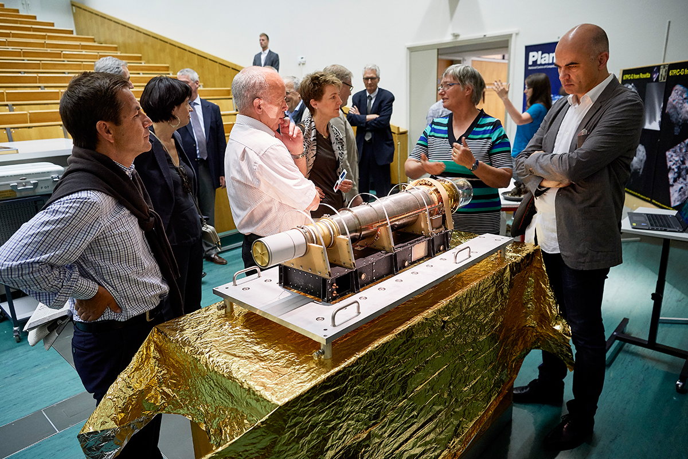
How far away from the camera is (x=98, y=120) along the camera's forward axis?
1180 mm

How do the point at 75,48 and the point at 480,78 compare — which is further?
the point at 75,48

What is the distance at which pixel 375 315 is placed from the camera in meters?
1.06

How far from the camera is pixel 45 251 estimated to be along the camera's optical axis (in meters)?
1.06

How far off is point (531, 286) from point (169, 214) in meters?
1.62

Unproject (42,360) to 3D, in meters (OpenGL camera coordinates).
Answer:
(-1.82, -0.79, -2.63)

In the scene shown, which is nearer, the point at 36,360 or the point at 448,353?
the point at 448,353

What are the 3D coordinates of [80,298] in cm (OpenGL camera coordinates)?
(-70, -18, -116)

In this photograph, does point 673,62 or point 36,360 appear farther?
point 673,62

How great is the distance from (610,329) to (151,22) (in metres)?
11.3

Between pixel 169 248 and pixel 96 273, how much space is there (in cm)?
26

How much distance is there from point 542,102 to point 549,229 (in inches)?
105

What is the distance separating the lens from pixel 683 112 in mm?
3568

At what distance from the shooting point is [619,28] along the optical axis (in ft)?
15.4

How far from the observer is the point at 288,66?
8375 mm

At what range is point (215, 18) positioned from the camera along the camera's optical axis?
29.7 feet

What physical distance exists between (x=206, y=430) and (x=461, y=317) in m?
0.80

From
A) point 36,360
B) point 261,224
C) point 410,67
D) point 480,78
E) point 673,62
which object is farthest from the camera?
point 410,67

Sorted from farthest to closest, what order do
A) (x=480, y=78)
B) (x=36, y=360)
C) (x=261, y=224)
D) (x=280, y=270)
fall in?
1. (x=36, y=360)
2. (x=480, y=78)
3. (x=261, y=224)
4. (x=280, y=270)

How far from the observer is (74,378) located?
96.0 inches

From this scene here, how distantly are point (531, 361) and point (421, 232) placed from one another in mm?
1445

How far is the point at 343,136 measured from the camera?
2.75 metres

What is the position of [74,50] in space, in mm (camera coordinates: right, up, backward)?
(-5443, 3615, -8781)
